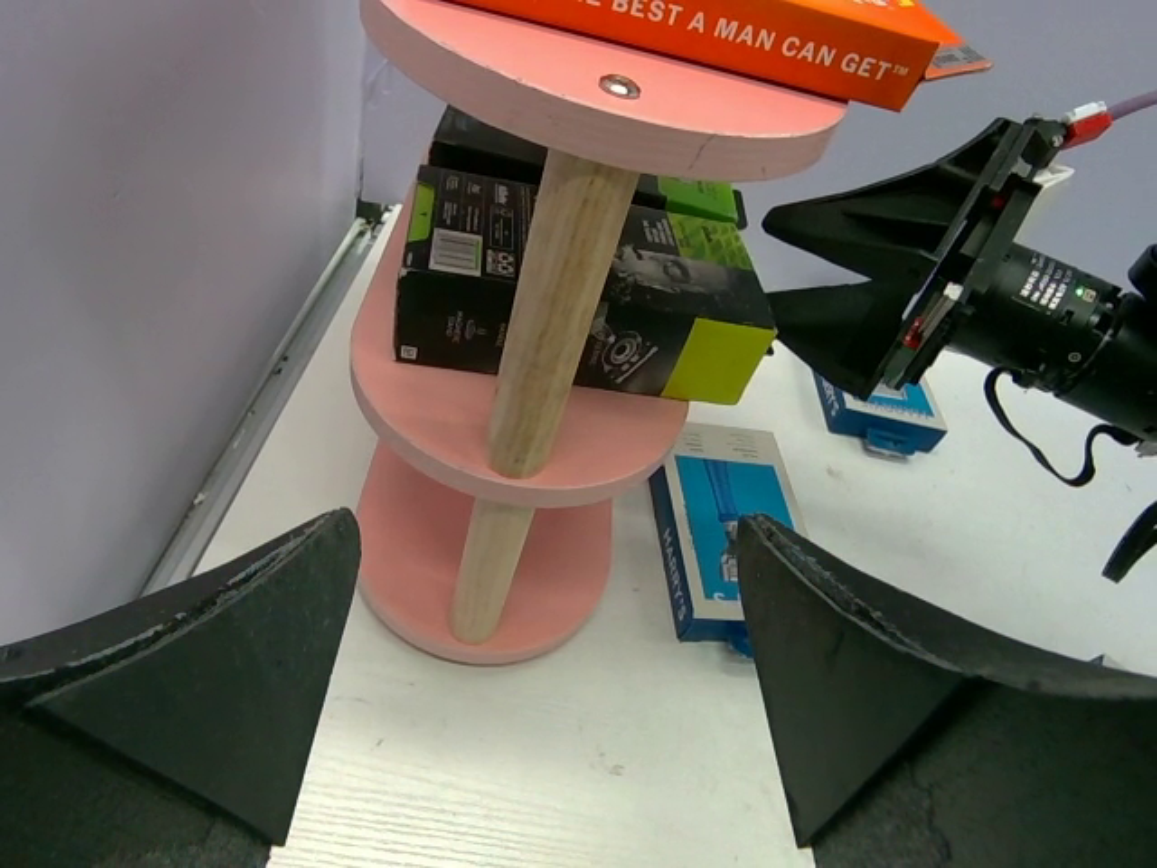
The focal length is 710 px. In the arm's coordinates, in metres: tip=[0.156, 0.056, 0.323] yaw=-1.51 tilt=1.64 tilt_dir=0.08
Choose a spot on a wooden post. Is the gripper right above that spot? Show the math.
Wooden post: pixel (584, 198)
Going straight down, the gripper lands: below the picture
Gap right in the picture ≈ 0.002 m
Gap up in the picture ≈ 0.114 m
Picture right, in the arm's axes = (cos(yaw), sin(yaw)) = (cos(-1.51), sin(-1.51)) = (0.061, -0.998)
Picture up, in the arm's axes = (-sin(yaw), cos(yaw)) = (0.998, 0.061)
Move = gap right × picture right + gap up × picture up = 0.002 × (0.061, -0.998) + 0.114 × (0.998, 0.061) = (0.114, 0.005) m
Goal = tip + move = (0.156, 0.056) + (0.114, 0.005) = (0.270, 0.061) m
Distance to move = √(0.114² + 0.005²) = 0.114 m
Lined up (within 0.02 m)? 0.114 ≥ 0.02, so no
